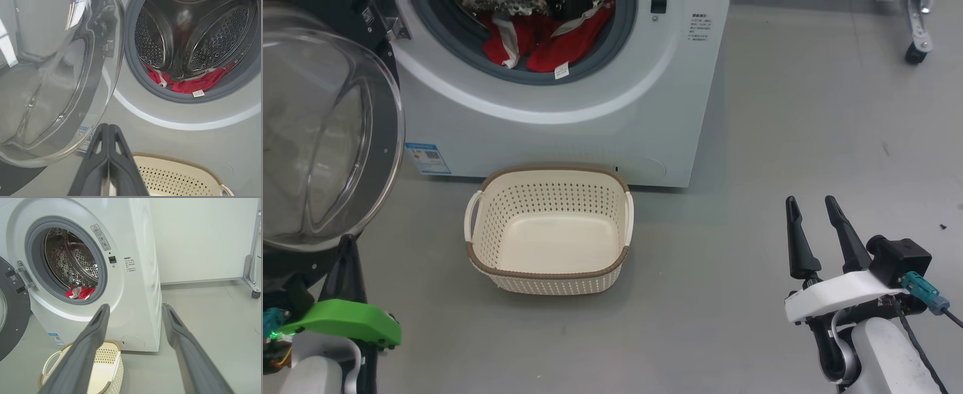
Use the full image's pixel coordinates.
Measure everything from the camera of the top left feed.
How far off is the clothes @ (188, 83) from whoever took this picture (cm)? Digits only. 48.3
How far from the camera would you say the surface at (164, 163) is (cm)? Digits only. 51.9
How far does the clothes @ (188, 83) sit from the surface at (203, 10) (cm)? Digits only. 34.4
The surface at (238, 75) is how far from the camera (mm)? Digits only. 431
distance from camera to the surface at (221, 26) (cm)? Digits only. 70.1
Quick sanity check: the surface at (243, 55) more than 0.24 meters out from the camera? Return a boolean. True
